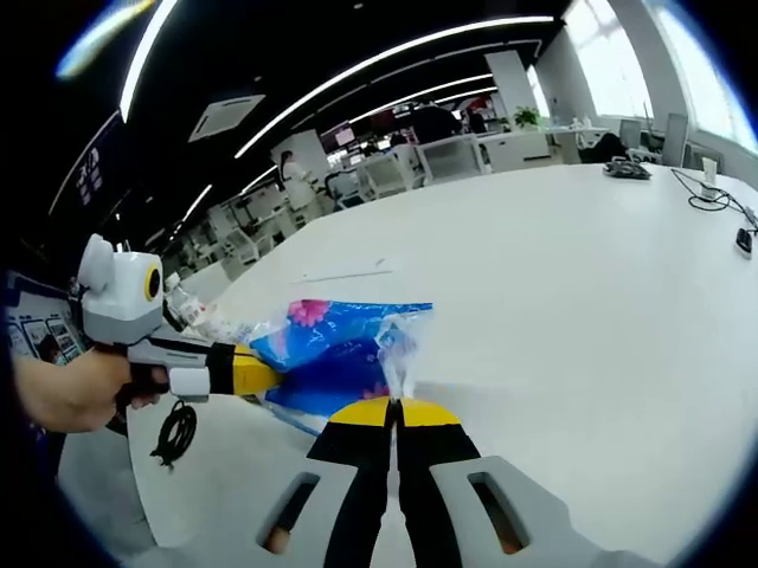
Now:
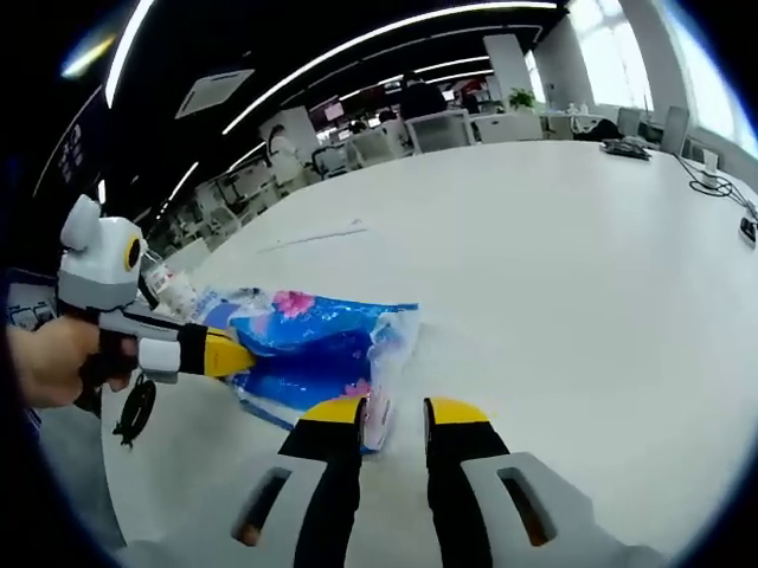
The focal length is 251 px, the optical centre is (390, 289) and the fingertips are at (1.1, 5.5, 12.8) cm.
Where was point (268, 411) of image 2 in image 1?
[301, 423]
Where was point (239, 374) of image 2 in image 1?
[269, 392]
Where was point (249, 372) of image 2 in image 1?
[278, 388]
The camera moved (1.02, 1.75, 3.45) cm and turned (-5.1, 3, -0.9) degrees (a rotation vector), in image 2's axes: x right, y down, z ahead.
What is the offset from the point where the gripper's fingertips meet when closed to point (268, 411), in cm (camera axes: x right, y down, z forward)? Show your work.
Same point in image 1: (301, 423)
Lens distortion: too large to triangulate
Estimated depth: about 14.8 cm
Right of the camera: about -8.8 cm
Down from the camera: about 8.7 cm
Offset = (right, down, depth) - fingertips = (-8.8, 8.7, 14.8) - (1.1, 5.5, 12.8) = (-9.9, 3.2, 2.0) cm
Between the fingers? no
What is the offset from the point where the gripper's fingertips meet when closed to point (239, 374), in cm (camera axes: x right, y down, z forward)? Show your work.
Same point in image 1: (269, 392)
Lens distortion: too large to triangulate
Estimated depth: about 17.1 cm
Right of the camera: about -12.5 cm
Down from the camera: about 7.1 cm
Offset = (right, down, depth) - fingertips = (-12.5, 7.1, 17.1) - (1.1, 5.5, 12.8) = (-13.6, 1.6, 4.3) cm
Between the fingers? no
